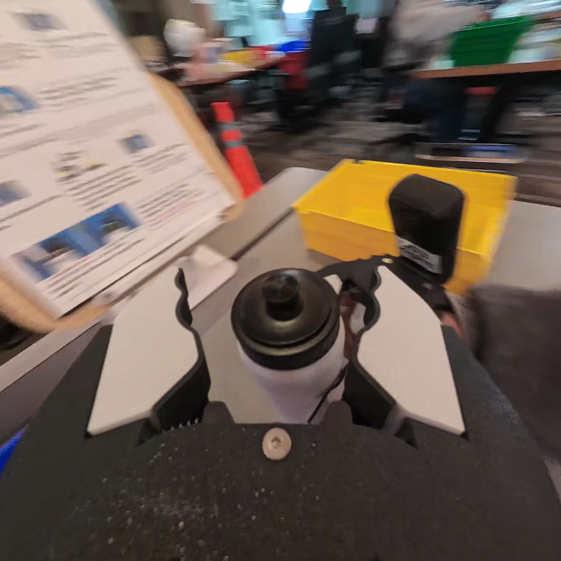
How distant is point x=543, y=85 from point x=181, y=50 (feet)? 11.9
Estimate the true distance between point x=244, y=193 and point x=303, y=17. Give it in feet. 9.9
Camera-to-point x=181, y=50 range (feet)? 7.5
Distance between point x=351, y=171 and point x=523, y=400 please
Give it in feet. 1.5
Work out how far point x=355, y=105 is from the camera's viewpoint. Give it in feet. 11.5
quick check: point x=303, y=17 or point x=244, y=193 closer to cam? point x=244, y=193
